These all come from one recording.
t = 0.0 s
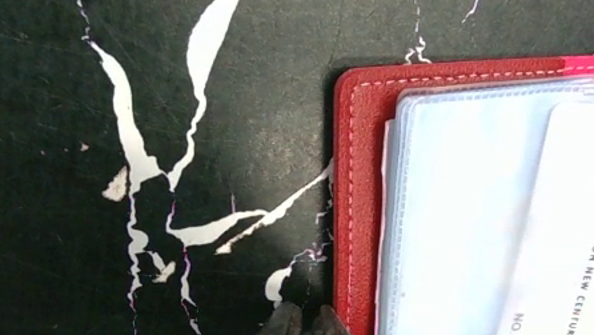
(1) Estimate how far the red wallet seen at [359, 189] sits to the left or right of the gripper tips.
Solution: 13mm right
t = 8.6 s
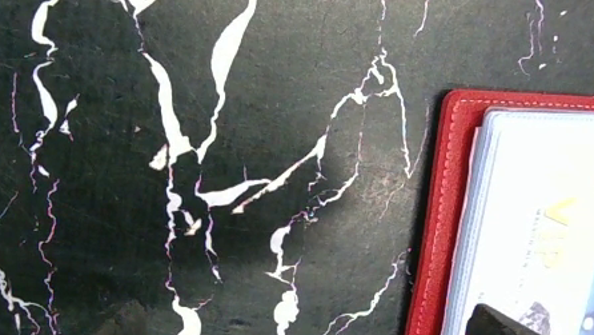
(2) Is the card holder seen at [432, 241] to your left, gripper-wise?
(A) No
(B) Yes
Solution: A
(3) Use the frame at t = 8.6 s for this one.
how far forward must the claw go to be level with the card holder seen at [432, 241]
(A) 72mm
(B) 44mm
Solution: B
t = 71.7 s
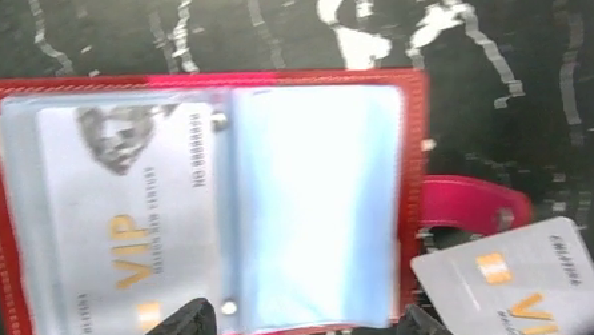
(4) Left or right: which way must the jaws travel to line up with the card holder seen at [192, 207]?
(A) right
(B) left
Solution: B
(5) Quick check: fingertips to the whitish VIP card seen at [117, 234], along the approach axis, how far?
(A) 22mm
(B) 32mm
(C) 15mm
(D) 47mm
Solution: D
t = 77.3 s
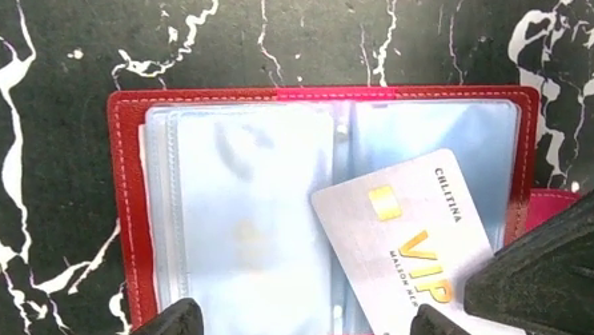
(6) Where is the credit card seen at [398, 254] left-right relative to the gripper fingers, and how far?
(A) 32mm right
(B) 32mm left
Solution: A
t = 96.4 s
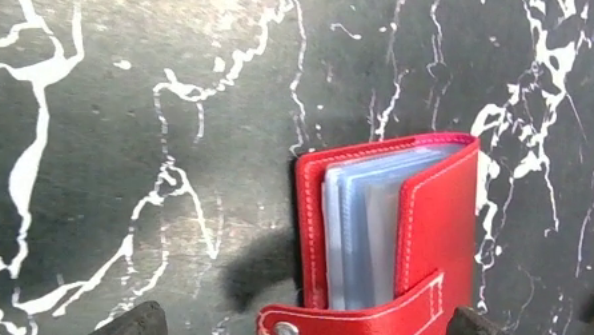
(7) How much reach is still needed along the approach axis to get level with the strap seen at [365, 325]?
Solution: 24mm
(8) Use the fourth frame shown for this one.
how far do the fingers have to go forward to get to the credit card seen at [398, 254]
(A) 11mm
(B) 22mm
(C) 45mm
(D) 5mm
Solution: C
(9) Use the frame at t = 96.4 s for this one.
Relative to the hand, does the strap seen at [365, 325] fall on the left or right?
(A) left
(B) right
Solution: B
